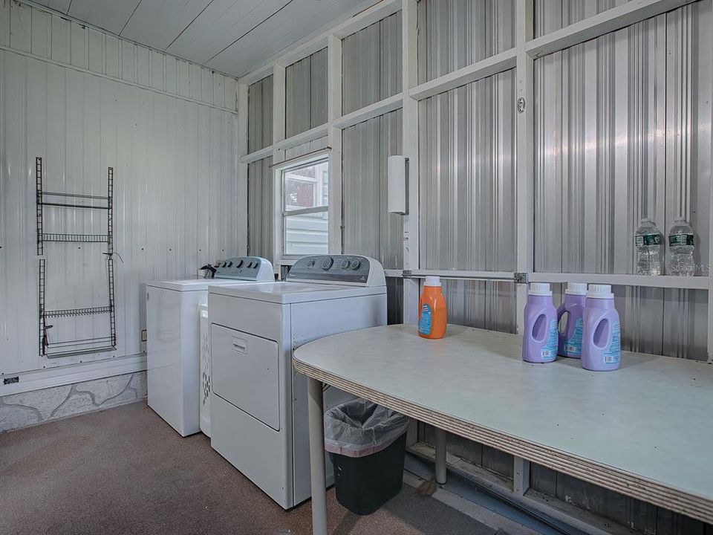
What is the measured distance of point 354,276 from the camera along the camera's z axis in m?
2.20

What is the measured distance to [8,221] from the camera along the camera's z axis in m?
2.60

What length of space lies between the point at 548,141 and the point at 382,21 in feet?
4.72

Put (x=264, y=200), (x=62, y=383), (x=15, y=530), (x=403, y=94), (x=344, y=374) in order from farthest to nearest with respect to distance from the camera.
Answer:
(x=264, y=200)
(x=62, y=383)
(x=403, y=94)
(x=15, y=530)
(x=344, y=374)

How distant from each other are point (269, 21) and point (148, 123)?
4.26 feet

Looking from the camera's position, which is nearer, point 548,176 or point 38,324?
point 548,176

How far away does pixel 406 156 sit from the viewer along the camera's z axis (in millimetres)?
2301

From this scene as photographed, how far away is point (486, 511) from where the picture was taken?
6.00ft

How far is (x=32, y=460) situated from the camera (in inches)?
89.6

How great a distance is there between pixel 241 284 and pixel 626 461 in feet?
7.02

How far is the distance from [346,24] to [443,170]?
4.26ft

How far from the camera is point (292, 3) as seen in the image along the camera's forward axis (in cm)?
259

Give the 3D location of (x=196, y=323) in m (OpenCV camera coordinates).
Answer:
(-1.06, 0.37, 2.59)

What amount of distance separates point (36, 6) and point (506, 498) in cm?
416

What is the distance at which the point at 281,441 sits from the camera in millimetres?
1818

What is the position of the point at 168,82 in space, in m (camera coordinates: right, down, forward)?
(-1.59, -1.57, 3.30)

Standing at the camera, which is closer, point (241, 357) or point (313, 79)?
point (241, 357)

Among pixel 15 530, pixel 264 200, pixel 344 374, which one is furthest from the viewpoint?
pixel 264 200

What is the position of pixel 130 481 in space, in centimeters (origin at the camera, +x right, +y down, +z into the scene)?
(-120, 114, 208)

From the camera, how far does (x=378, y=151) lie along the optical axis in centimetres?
257

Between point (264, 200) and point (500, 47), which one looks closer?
point (500, 47)

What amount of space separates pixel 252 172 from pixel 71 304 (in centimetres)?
183

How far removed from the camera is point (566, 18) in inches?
69.0
